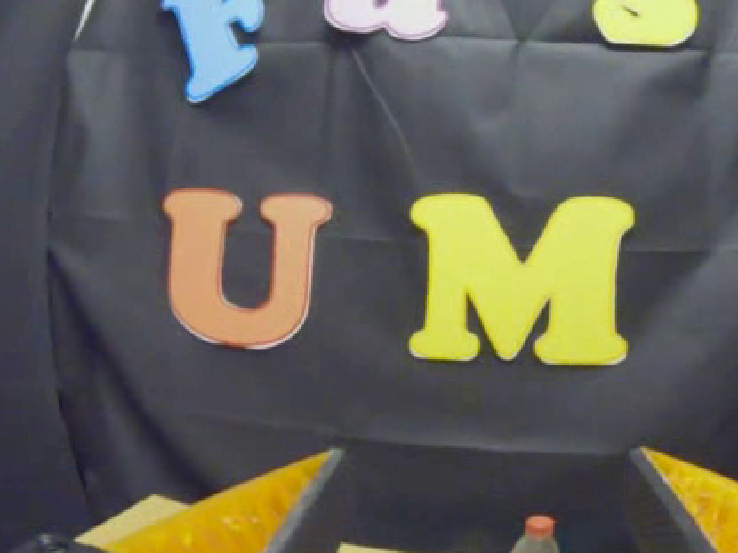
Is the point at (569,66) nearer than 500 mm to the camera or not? No
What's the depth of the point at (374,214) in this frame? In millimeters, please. 950
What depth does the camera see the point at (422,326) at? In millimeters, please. 934
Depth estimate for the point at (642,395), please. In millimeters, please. 834
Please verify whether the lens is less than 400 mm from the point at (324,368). No
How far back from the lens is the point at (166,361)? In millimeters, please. 1019
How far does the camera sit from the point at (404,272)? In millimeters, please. 939
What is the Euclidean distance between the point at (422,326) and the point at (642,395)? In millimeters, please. 384
